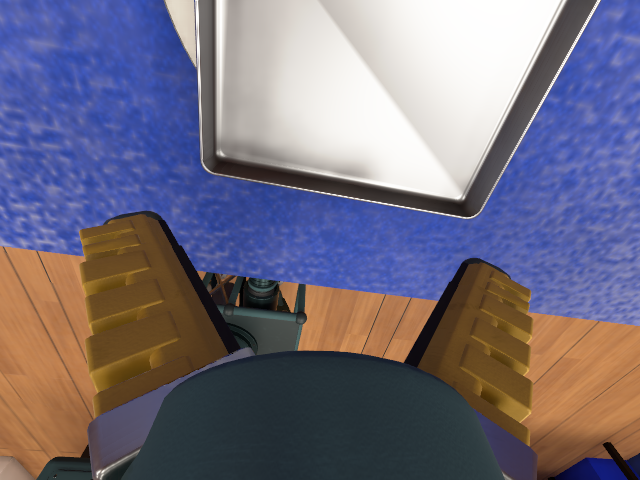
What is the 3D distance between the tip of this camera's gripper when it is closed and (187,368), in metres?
0.068

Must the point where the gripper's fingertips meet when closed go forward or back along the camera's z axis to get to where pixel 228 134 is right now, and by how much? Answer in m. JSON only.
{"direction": "forward", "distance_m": 0.101}

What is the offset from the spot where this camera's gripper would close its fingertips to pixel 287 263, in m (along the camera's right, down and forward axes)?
(-0.035, 0.016, 0.204)

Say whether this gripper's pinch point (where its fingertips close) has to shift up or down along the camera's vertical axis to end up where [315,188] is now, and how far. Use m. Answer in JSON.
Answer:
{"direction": "up", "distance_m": 0.050}

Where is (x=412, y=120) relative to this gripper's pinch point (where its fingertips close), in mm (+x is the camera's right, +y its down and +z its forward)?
(71, -100, 97)

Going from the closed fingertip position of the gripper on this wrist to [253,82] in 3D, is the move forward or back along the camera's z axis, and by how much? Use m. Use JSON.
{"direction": "forward", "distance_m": 0.082}

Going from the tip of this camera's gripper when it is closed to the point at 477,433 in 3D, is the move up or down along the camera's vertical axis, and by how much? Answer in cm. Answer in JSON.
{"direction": "down", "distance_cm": 2.0}

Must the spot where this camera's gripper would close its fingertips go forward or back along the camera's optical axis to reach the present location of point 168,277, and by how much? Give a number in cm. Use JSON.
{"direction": "back", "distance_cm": 4.2}

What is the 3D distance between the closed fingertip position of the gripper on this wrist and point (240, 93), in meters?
0.153

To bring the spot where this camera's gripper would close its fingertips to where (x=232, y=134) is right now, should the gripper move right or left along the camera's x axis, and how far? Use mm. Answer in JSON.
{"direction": "left", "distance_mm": 65}

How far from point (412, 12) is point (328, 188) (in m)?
0.123

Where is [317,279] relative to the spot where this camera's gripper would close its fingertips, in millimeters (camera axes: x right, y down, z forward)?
(-1, 35, 217)

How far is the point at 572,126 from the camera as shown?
24.4 cm

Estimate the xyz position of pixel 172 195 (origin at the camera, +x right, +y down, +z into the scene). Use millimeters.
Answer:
(-141, -43, 275)

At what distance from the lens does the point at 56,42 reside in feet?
0.683

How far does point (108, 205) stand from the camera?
0.280 metres

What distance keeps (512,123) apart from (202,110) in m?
0.217

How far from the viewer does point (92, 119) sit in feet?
0.778

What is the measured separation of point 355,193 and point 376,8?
0.386 feet

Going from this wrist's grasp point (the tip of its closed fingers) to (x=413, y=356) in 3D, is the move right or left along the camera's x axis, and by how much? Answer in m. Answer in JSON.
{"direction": "right", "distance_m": 0.025}
